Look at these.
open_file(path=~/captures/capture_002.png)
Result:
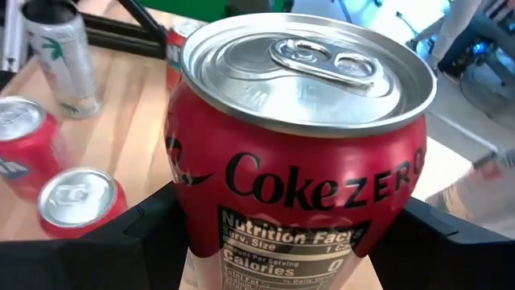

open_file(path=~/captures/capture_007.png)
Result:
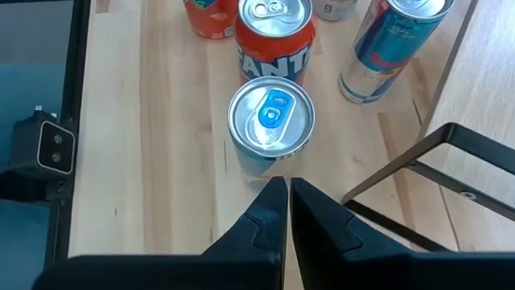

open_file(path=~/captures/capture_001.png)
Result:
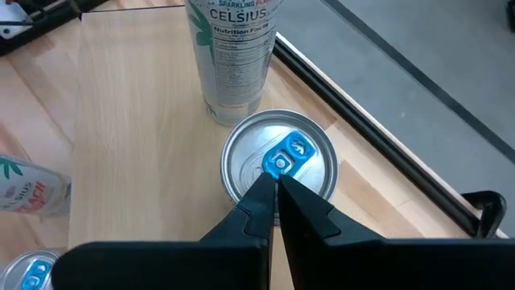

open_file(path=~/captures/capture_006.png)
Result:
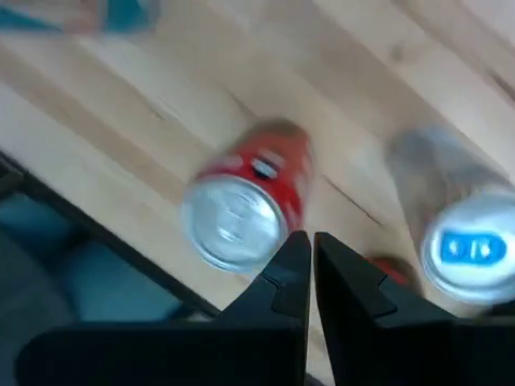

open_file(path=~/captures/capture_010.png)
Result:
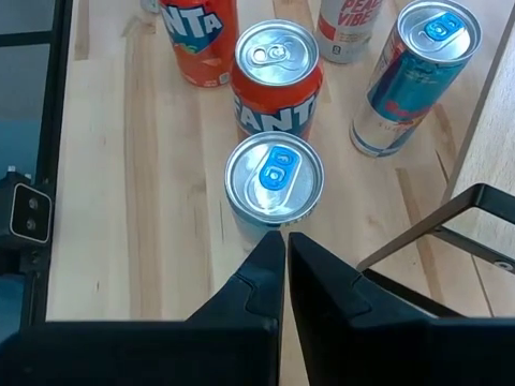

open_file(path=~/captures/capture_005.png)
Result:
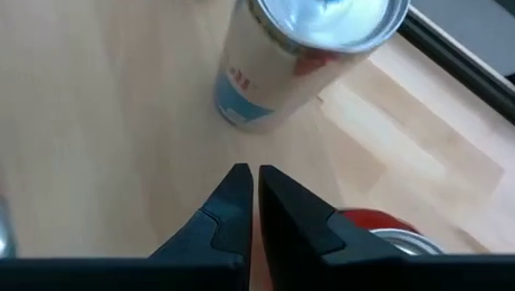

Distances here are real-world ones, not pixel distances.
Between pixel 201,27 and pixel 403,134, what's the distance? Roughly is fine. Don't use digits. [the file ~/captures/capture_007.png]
twenty-five centimetres
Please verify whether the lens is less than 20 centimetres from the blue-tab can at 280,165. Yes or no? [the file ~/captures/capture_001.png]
yes
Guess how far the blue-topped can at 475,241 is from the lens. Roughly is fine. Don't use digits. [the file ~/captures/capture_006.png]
fourteen centimetres
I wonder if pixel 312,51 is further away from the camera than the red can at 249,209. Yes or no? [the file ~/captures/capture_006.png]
yes
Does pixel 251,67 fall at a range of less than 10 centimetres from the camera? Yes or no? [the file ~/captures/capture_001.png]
no
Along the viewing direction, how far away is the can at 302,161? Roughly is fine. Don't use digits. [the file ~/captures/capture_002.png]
six centimetres
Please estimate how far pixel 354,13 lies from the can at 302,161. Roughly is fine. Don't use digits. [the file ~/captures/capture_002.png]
three hundred eighty-four centimetres
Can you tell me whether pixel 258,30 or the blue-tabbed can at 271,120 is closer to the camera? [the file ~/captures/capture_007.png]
the blue-tabbed can at 271,120
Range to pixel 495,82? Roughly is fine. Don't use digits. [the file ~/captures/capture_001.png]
one hundred fifty-five centimetres
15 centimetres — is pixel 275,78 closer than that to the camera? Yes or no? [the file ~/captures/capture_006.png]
no
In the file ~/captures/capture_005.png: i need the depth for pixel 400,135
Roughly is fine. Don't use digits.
forty-two centimetres
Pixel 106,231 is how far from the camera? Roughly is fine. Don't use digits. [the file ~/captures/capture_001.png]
twenty-two centimetres
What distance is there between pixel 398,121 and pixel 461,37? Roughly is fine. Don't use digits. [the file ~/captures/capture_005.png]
one hundred twenty-eight centimetres
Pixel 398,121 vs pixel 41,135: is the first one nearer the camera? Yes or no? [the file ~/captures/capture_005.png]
no
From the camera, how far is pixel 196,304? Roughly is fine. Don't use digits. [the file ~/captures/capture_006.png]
thirty-five centimetres
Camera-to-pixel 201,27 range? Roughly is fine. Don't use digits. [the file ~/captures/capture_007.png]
thirty-three centimetres
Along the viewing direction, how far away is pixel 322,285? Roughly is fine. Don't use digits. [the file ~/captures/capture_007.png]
seven centimetres
